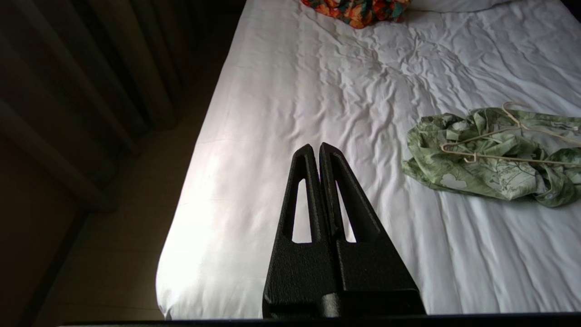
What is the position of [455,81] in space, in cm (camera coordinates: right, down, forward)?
(46.1, -24.1, 80.9)

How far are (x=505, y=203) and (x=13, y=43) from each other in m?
1.136

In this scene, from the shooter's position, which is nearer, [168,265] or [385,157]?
[168,265]

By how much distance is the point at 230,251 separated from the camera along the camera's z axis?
0.545 meters

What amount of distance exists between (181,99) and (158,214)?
65.4 cm

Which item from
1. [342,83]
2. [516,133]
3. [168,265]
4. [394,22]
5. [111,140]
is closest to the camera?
[168,265]

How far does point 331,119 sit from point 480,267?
17.40 inches

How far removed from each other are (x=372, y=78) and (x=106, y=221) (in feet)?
4.204

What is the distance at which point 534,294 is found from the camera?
0.491 m

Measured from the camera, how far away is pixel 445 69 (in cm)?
84.2

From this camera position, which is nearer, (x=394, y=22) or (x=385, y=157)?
(x=385, y=157)

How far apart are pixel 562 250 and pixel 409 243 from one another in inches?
10.93

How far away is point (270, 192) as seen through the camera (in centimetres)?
61.8

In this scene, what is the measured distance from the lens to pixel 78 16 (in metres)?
0.840

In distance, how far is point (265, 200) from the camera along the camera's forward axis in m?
0.608

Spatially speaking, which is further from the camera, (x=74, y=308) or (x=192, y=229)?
(x=74, y=308)

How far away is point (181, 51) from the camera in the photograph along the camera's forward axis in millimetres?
1538

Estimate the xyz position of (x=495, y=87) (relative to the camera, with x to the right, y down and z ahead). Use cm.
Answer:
(56.0, -21.7, 78.7)

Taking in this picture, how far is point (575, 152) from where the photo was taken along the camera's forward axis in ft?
1.996

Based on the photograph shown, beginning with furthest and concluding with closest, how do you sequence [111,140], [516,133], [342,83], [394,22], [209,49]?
[209,49]
[111,140]
[394,22]
[342,83]
[516,133]

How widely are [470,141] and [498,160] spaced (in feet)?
0.221

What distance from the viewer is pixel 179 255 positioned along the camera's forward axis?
53.8cm

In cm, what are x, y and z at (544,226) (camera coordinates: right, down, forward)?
(49.3, 11.4, 55.8)
